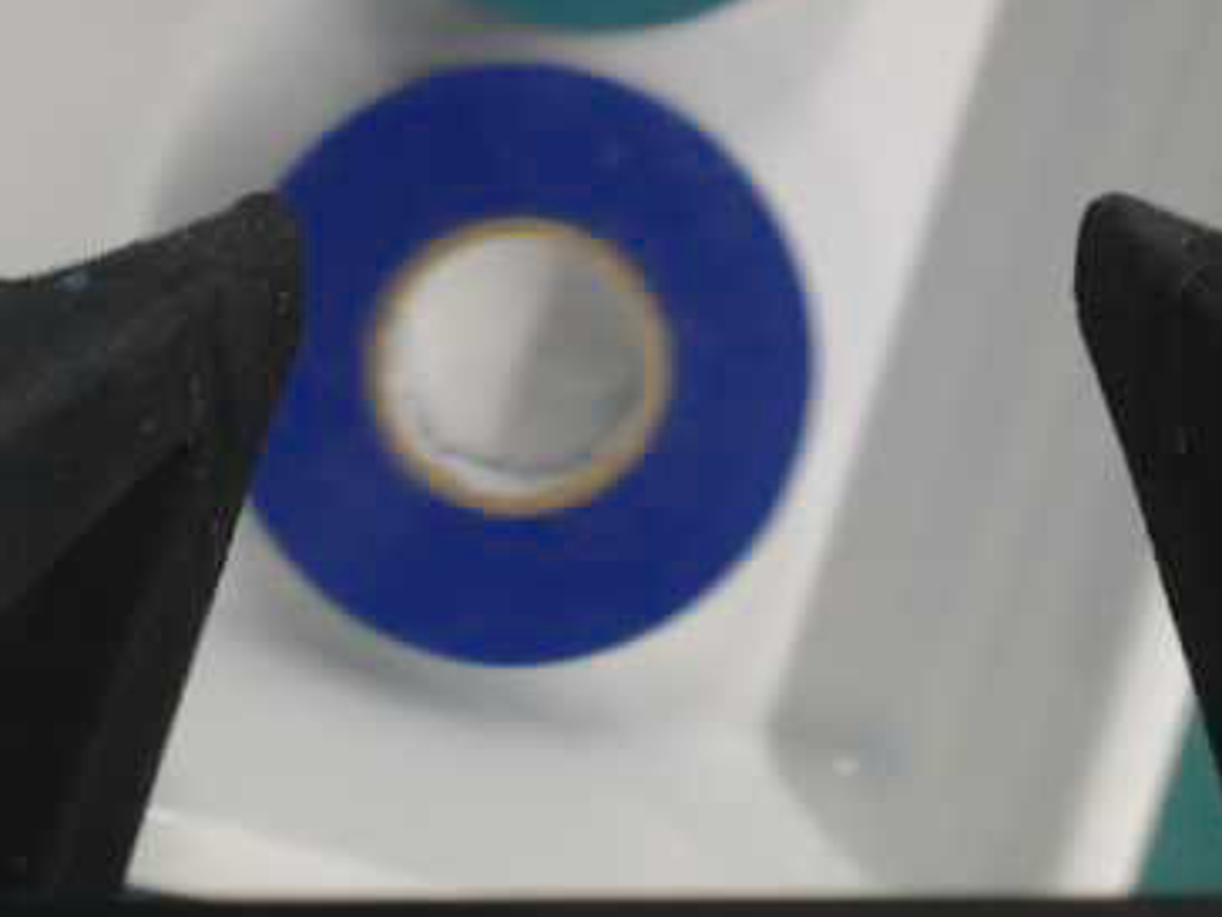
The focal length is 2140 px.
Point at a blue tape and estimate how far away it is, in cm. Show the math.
Location: (491, 142)
Edges: (512, 661), (566, 73)
Size in the image = sqrt((566 - 512)**2 + (661 - 73)**2) = 590 px
Real size ~ 7.2 cm
Distance from the camera = focal length * real size / size in the image = 2140 * 7.2 / 590 = 26.1 cm
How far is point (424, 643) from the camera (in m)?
0.262
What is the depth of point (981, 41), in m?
0.282
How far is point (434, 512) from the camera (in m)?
0.262
